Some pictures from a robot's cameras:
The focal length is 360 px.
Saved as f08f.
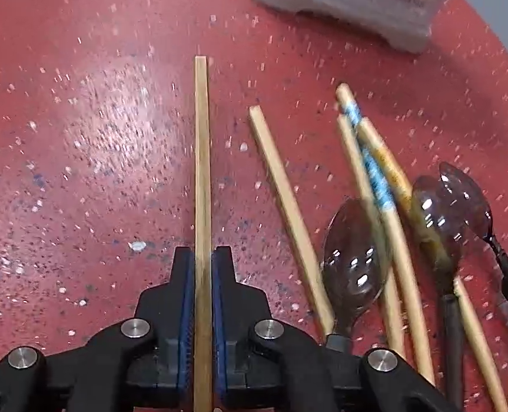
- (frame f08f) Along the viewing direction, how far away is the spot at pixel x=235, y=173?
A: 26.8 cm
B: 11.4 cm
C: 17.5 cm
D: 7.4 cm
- C
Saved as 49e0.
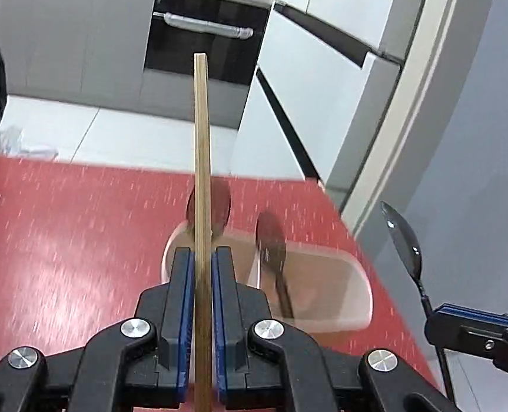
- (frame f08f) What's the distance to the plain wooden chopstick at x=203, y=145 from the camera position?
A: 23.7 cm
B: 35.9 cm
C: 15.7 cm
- C
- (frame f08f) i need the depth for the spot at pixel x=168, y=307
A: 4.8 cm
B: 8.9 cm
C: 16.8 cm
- B
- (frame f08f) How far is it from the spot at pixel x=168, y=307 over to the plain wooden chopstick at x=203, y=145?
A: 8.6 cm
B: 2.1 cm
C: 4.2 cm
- A
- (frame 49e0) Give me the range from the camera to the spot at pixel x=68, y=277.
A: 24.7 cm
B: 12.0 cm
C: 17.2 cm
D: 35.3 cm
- D
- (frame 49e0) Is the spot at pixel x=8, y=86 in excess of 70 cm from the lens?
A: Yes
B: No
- A
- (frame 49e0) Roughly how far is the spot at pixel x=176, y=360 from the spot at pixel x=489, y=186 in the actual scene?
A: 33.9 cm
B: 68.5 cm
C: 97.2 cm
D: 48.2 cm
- B
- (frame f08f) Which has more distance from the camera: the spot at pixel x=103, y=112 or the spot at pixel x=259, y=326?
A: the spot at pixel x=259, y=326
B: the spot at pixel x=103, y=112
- B
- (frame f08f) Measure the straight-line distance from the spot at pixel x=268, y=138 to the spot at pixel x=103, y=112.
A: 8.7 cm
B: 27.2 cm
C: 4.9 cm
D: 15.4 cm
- A
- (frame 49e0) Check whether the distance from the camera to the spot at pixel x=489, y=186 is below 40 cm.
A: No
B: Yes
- A
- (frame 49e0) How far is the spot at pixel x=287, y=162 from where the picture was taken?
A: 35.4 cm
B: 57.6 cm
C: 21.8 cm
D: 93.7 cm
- D
